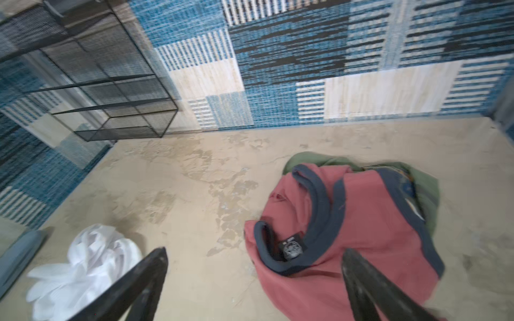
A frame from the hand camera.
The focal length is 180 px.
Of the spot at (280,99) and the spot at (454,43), the spot at (280,99) is lower.
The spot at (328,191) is 0.10 m above the table.
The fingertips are 0.24 m off the table.
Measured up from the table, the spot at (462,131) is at 0.00 m.
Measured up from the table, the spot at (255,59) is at 0.17 m.
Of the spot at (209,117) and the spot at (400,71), the spot at (400,71) is higher.
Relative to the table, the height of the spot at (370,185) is 0.11 m.
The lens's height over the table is 0.34 m.
